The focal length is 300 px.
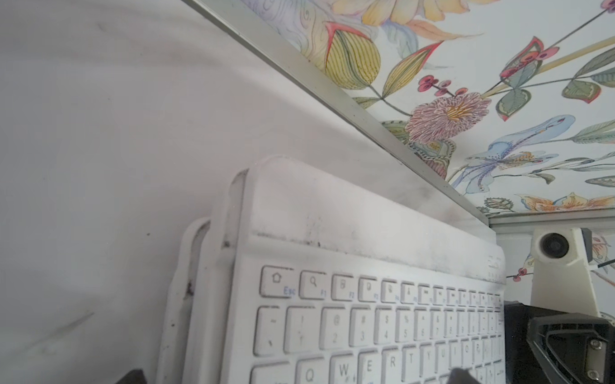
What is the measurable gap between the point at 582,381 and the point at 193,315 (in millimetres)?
269

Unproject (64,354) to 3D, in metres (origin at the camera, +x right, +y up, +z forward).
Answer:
(-0.075, -0.047, 0.087)

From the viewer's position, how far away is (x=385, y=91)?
0.925 feet

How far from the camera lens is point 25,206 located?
8.6 cm

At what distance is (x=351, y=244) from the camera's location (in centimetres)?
12.7

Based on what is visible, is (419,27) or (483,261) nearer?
(419,27)

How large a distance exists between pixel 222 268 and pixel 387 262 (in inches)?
3.41

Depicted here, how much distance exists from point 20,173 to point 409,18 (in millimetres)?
223

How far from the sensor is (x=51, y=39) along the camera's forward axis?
98 millimetres

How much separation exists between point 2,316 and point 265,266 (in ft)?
0.240

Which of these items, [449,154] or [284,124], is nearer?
[284,124]

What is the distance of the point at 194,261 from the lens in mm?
104

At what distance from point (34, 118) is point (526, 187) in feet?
2.105

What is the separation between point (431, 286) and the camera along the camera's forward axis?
17.5cm

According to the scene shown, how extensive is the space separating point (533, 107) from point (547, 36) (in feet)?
0.349

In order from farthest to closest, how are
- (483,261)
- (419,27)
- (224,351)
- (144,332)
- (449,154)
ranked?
(449,154), (483,261), (419,27), (144,332), (224,351)

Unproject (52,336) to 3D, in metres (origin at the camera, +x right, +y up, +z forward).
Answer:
(-0.077, -0.041, 0.086)

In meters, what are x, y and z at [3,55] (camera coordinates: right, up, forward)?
(-0.088, 0.037, 0.088)

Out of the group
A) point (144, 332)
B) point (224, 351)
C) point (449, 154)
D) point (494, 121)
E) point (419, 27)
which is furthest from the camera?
point (449, 154)

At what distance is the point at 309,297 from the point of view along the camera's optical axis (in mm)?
105

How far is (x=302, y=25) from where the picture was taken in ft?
0.701

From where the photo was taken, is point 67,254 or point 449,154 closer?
point 67,254

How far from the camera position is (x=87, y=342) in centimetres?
9.2
